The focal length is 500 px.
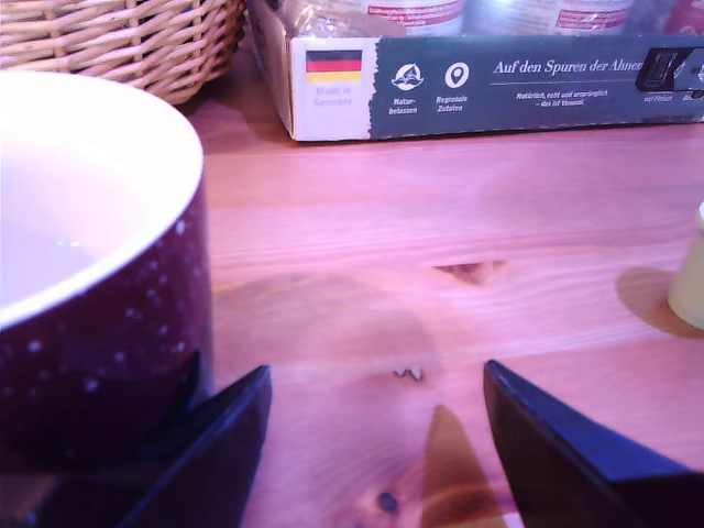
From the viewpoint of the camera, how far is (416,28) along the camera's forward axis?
0.776ft

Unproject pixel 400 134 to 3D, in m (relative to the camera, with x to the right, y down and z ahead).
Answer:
(0.027, -0.070, 0.268)

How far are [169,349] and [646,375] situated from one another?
147mm

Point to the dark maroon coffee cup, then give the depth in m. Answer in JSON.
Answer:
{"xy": [105, 319], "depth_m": 0.072}

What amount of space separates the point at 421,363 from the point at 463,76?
164mm

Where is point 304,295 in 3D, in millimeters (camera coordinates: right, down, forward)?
(-17, 11, 178)

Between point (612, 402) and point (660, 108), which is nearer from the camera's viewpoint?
point (612, 402)

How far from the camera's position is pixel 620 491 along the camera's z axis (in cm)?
7.3

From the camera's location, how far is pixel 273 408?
0.468ft

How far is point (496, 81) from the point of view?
0.262 meters

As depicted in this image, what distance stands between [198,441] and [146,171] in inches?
2.34

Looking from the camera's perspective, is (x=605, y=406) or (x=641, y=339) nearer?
(x=605, y=406)

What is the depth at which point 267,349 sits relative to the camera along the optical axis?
15.8cm

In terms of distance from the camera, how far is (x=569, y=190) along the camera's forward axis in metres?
0.246

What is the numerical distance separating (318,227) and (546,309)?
9.4 centimetres

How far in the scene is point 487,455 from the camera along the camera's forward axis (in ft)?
0.446

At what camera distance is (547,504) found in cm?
9.6

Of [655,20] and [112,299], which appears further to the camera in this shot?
[655,20]
